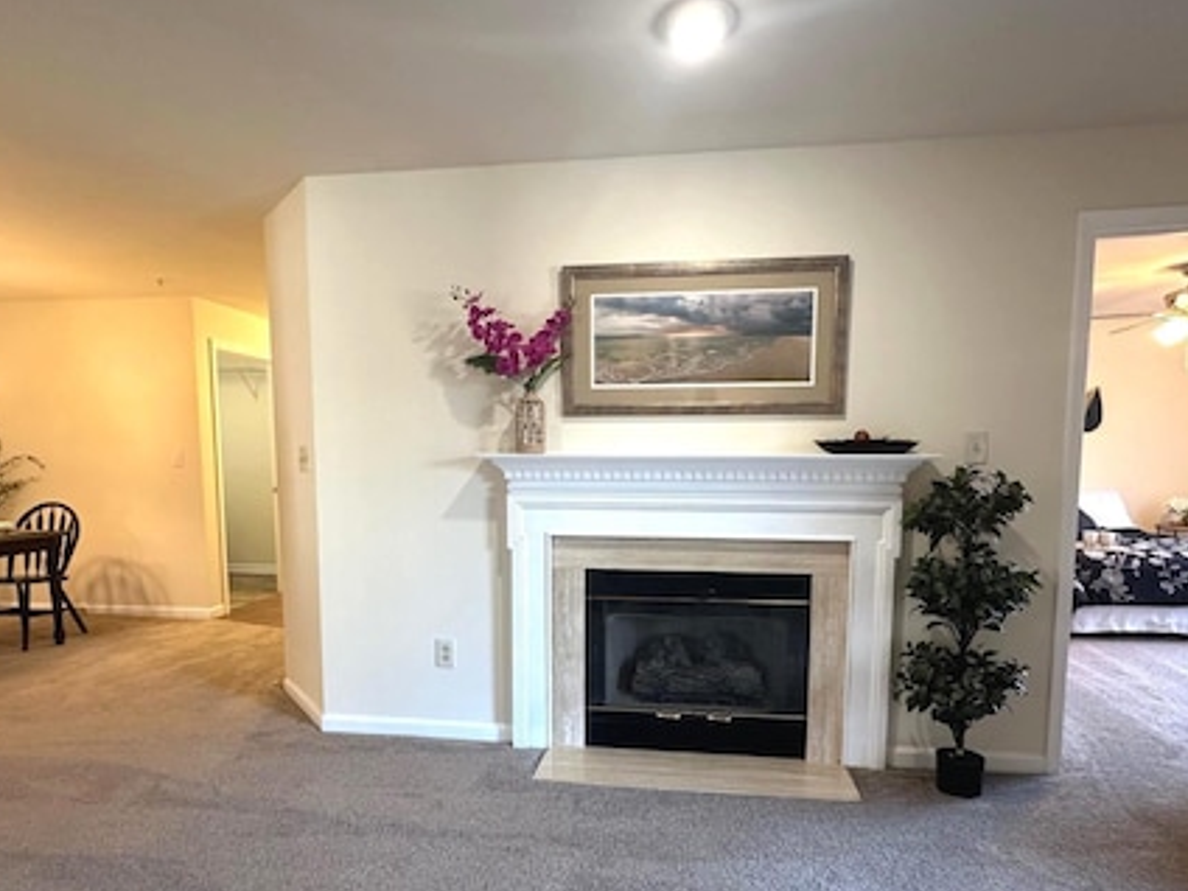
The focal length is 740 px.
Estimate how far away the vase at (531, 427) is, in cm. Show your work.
Edge pixels: (529, 392), (529, 454)
Physical span ~ 24.2 cm
Span in pixels = 454 - 392 = 62 px
Distance = focal length * physical span / span in pixels = 740 * 24.2 / 62 = 288.8 cm
